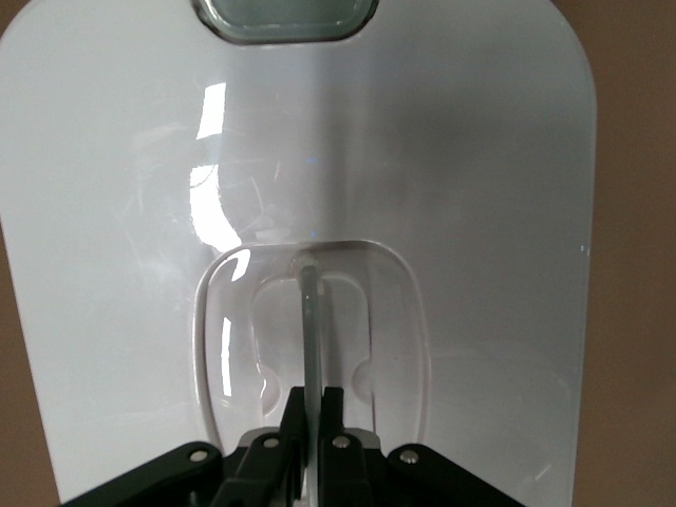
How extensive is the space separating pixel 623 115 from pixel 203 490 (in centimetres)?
21.4

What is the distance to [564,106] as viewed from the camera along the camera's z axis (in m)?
0.17

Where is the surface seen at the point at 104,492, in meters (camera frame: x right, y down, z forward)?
(-0.055, 0.055, 0.095)

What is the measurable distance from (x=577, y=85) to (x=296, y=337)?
159 mm

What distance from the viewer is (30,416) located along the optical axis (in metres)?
0.18

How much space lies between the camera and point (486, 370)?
7.61 inches

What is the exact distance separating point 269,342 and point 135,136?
0.10 meters

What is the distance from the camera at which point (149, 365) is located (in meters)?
0.18

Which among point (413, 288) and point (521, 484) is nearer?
point (413, 288)

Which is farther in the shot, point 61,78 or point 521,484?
point 521,484

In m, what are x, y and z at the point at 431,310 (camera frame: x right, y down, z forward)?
(0.041, 0.023, 0.184)

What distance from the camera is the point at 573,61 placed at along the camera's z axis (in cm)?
16.5

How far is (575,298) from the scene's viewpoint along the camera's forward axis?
18.9 cm

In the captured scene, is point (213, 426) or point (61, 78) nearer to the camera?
point (61, 78)

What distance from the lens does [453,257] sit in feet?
0.59

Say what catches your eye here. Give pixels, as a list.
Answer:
- clear handle (310, 327)

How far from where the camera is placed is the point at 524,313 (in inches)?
7.40

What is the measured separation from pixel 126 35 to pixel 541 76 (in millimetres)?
162
